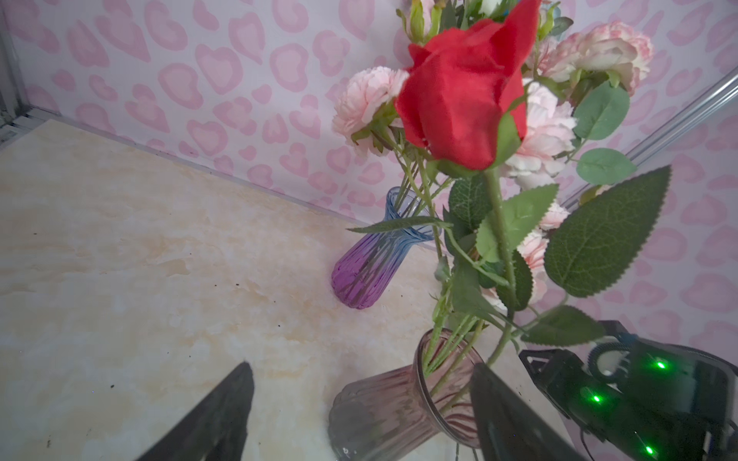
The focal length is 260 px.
1. 20 in: is point column 605, row 66 farther than that from the camera? (Y/N)
N
2. Point column 373, row 330 from point column 618, row 197, distance?
As the crow flies, point column 373, row 330 to point column 618, row 197 is 17.0 in.
3. Where along the depth axis is point column 373, row 330, counting from the camera?
The range from the camera to point column 373, row 330 is 19.5 in.
